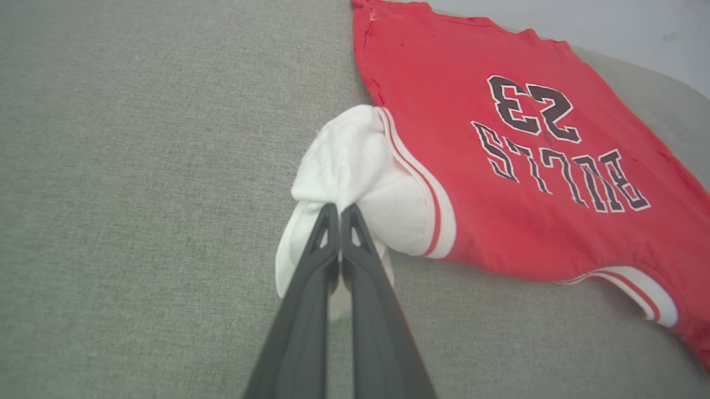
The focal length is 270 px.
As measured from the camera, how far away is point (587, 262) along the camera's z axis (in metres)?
0.188

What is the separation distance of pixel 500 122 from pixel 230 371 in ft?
0.930

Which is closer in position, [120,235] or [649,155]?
[120,235]

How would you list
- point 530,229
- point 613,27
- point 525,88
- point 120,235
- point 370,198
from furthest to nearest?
point 613,27 > point 525,88 > point 530,229 > point 120,235 > point 370,198

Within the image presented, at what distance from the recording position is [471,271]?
180 mm

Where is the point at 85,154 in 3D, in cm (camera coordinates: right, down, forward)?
(-17.8, -2.4, 17.3)

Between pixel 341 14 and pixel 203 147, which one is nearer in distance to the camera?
pixel 203 147

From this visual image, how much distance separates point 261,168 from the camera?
189 mm

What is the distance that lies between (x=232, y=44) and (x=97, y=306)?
231 millimetres

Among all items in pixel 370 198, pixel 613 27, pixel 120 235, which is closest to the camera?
pixel 370 198

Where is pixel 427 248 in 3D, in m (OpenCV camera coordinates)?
(0.037, 0.029, 0.135)

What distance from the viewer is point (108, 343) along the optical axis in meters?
0.133

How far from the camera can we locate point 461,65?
301 millimetres

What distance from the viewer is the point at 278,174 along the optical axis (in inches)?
7.42

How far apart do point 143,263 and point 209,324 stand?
2.06 inches

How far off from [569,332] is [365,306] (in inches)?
7.50

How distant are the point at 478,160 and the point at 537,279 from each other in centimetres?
9.6

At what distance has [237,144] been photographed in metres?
0.194

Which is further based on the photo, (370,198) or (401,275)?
(401,275)

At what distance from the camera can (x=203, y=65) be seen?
23.1 centimetres

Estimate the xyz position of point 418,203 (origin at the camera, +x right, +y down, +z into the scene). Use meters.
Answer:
(0.030, 0.006, 0.127)

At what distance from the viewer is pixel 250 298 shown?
0.153 metres

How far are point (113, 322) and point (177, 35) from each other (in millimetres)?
248
